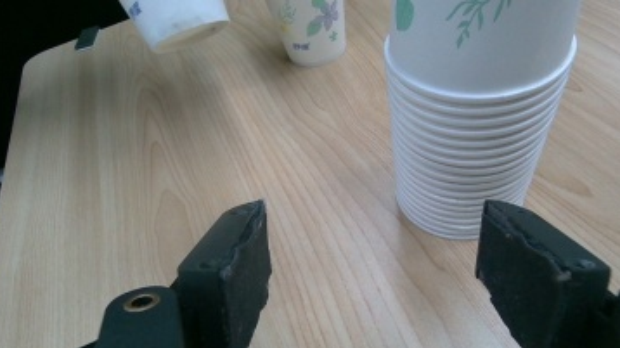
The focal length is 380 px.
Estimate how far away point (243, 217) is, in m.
0.091
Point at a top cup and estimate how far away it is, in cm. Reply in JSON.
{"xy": [478, 47], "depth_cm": 11.9}
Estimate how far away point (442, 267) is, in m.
0.195
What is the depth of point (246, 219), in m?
0.090
